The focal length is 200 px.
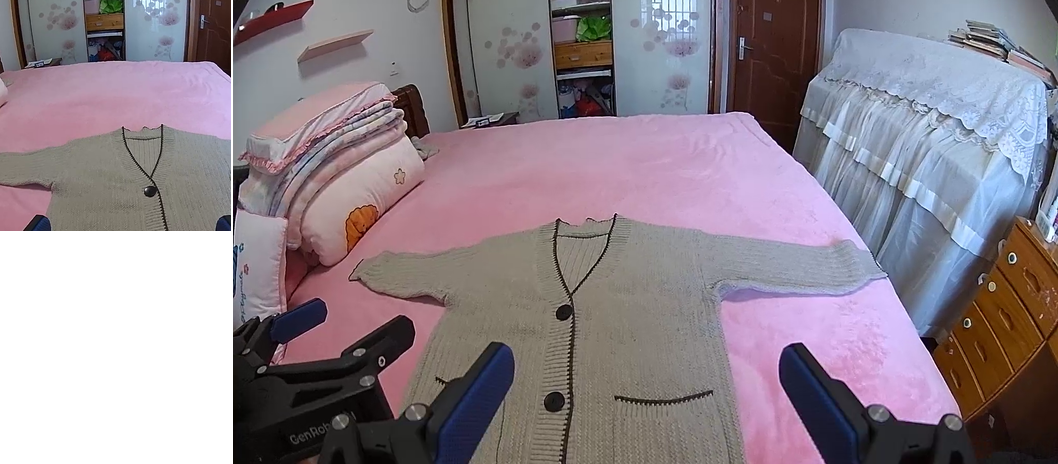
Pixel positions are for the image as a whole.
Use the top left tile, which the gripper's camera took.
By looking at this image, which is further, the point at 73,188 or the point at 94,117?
the point at 94,117

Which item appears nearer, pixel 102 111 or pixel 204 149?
pixel 204 149

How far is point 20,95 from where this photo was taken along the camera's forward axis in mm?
1185

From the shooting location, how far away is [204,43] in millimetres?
2620

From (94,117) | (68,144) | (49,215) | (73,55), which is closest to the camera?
(49,215)

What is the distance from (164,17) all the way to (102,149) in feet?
6.433

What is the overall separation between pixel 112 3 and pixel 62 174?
2.209 m

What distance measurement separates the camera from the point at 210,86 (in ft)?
3.523

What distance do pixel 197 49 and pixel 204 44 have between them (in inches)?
5.57

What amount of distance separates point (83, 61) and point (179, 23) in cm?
121.3

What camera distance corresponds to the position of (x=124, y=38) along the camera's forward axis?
219.1 centimetres

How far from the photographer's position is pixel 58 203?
44.0 centimetres

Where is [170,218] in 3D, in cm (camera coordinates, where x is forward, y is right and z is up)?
(37.6, 12.2, -22.4)

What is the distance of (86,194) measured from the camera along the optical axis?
1.502ft

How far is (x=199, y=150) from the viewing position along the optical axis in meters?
0.572

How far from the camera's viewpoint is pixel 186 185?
18.09 inches

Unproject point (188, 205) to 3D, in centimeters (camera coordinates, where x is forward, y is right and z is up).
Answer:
(40.3, 17.2, -20.7)
